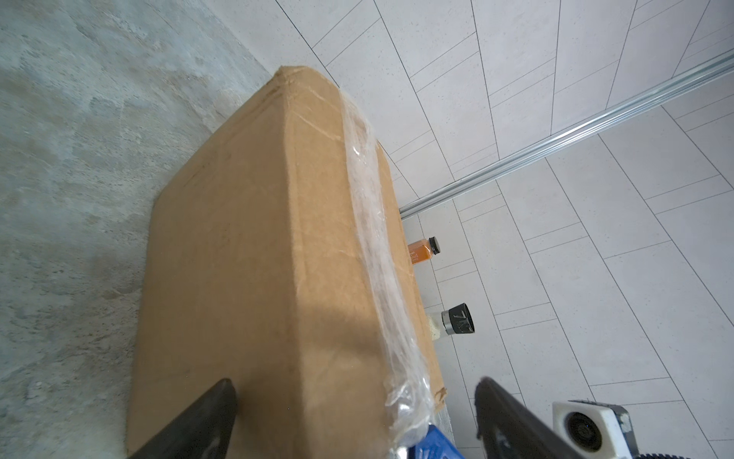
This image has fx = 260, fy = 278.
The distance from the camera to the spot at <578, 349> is 588mm.
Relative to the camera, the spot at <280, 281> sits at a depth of 95mm.
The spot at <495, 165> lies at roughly 776mm from the camera.
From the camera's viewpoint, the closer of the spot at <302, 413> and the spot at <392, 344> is the spot at <302, 413>.
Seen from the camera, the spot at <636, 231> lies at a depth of 587mm.
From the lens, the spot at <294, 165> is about 113mm away.
